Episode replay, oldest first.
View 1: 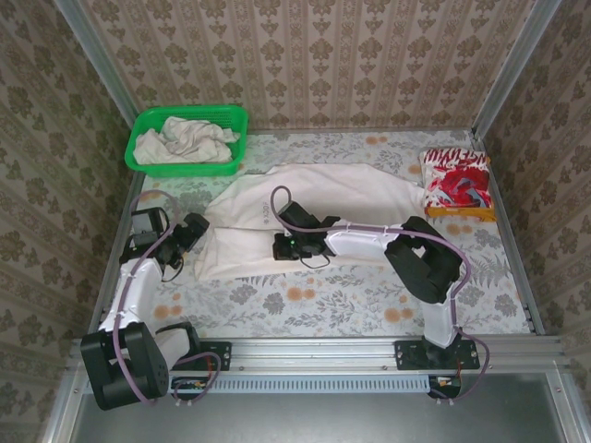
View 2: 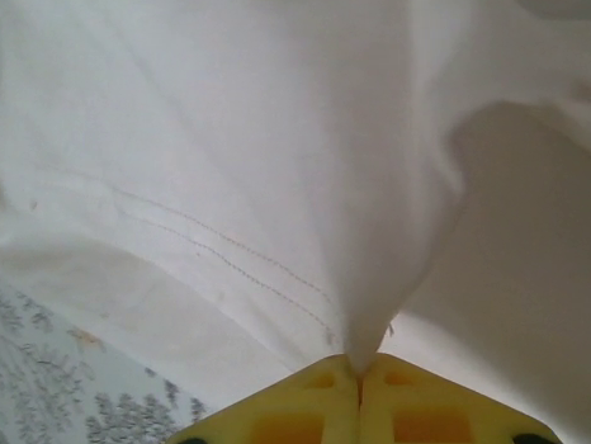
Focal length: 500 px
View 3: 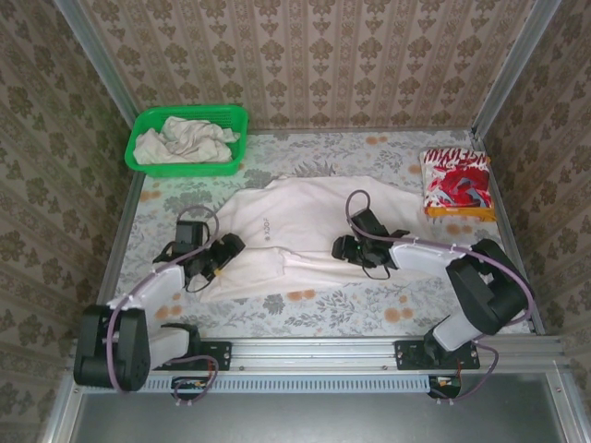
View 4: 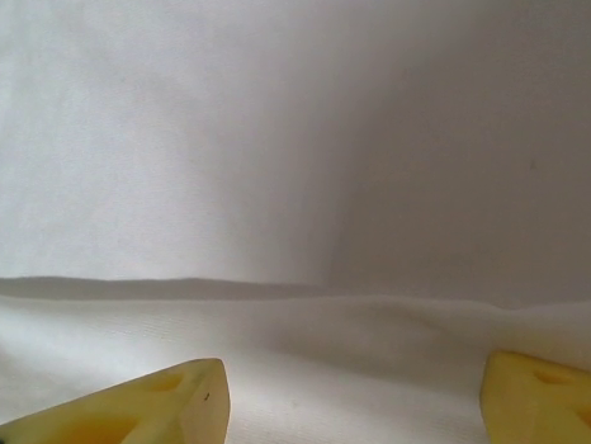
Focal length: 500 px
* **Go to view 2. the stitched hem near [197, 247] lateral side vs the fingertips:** left
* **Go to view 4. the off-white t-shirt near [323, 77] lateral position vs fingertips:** left by 7 mm
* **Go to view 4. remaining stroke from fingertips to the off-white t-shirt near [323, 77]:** 32 mm
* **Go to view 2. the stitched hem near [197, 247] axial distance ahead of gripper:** 61 mm
